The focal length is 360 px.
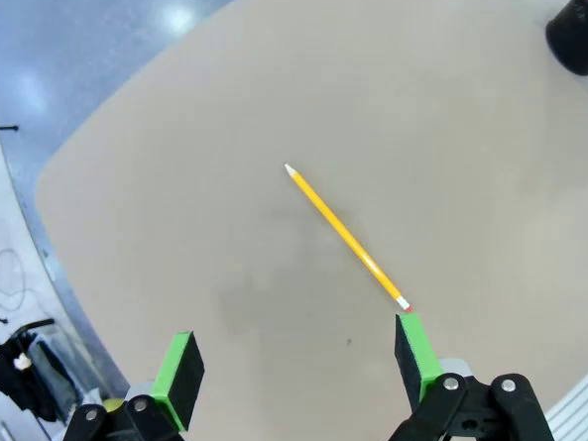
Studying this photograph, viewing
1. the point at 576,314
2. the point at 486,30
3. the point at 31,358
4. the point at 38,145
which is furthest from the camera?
the point at 38,145

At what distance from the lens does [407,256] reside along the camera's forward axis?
12.97 inches

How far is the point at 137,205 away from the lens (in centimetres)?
36.7

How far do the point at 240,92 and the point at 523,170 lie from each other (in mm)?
306

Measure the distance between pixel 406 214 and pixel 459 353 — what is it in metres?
0.15

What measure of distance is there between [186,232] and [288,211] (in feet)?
0.35

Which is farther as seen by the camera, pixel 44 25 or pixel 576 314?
pixel 44 25

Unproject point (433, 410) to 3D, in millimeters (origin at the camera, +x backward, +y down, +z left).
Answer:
(-84, 52, -38)

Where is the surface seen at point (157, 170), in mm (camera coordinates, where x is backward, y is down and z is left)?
(-366, -54, 147)

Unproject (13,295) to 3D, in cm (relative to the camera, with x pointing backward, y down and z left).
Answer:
(-147.6, 39.1, 149.9)

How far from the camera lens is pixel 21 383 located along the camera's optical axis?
3.921 ft

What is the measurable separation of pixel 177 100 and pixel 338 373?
33.3cm

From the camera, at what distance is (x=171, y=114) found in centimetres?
36.8

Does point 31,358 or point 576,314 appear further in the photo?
point 31,358

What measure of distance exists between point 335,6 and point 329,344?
359mm

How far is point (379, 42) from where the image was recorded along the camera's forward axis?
343 mm

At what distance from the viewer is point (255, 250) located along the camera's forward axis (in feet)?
1.14

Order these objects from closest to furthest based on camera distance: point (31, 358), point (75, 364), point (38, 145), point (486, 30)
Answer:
point (486, 30) → point (31, 358) → point (75, 364) → point (38, 145)

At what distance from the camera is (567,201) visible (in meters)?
0.31

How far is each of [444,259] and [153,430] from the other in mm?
307

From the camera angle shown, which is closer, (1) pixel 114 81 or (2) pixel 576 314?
(2) pixel 576 314

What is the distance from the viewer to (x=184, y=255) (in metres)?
0.36

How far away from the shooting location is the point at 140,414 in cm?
8.5
